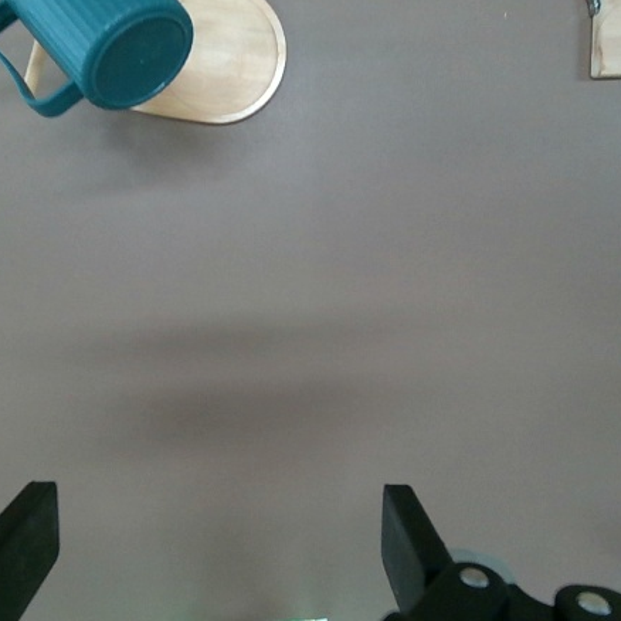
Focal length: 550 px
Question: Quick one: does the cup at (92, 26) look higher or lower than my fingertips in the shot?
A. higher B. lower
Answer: A

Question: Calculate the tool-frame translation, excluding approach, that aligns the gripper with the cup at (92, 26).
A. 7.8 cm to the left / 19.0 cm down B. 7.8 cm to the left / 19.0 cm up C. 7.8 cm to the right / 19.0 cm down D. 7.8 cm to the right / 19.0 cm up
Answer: B

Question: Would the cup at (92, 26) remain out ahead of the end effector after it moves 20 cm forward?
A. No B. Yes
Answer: A

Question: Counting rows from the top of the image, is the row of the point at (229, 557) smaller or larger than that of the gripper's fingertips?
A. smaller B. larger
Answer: B

